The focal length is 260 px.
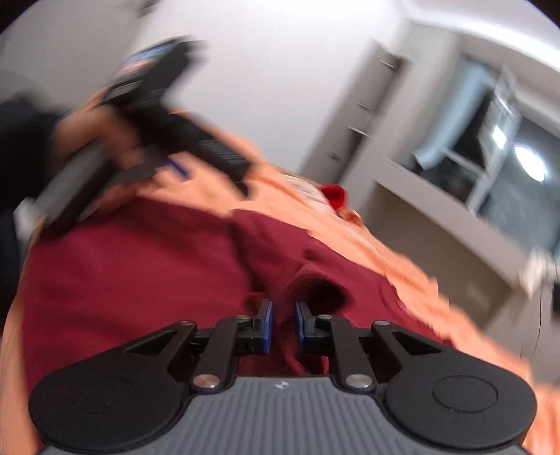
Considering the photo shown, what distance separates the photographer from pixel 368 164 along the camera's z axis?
198.5 cm

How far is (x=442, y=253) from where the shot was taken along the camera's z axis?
76.79 inches

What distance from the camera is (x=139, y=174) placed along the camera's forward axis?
0.623ft

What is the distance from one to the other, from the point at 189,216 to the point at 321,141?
210.3 centimetres

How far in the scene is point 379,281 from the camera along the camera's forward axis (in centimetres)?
45.2

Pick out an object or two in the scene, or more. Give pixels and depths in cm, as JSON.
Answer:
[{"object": "shirt", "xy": [140, 273], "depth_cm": 17.8}]

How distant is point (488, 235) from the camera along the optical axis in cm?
130.2

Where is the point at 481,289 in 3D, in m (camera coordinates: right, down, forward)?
(1.644, 0.378, 1.673)

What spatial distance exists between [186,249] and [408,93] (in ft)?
7.472

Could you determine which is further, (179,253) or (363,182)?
(363,182)

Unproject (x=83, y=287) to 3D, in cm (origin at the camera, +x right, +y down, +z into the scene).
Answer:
(-13.1, 2.8, 13.2)

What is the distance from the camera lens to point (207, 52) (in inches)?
49.04

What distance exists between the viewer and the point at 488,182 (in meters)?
1.787

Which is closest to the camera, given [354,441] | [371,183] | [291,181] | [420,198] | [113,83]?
[354,441]

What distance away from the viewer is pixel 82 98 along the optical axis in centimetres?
102.7

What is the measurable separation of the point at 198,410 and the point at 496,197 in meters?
2.763

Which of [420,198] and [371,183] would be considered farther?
[371,183]

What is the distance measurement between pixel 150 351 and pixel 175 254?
0.154m
